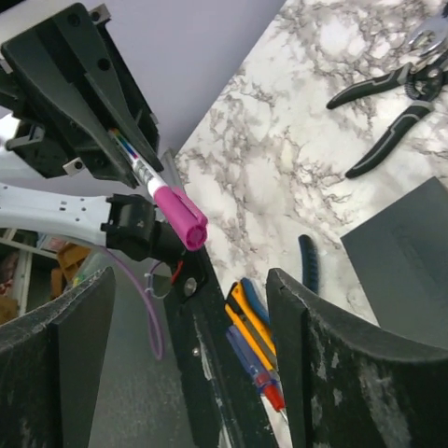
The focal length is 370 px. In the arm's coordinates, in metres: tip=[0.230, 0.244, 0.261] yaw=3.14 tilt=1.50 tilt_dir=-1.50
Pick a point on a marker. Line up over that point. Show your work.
Marker: at (186, 218)
Spot straight below the gripper: (439, 366)
Gap right in the image ≈ 0.004 m
Gap up in the image ≈ 0.023 m
Image right, in the arm's axes = (cos(yaw), sin(yaw)) = (cos(3.14), sin(3.14)) = (-1.000, 0.002)
Image up, in the arm's axes = (-sin(yaw), cos(yaw)) = (-0.002, -1.000)
Move = gap right * image right + gap up * image up = 0.004 * (-1.000, 0.002) + 0.023 * (-0.002, -1.000) = (-0.004, -0.023) m
Goal = tip + move = (0.230, 0.244) + (-0.004, -0.023) = (0.226, 0.221) m
Distance to move = sqrt((-0.004)^2 + (-0.023)^2) = 0.023 m
Lined up to begin with (within 0.02 m)? 0.023 >= 0.02, so no
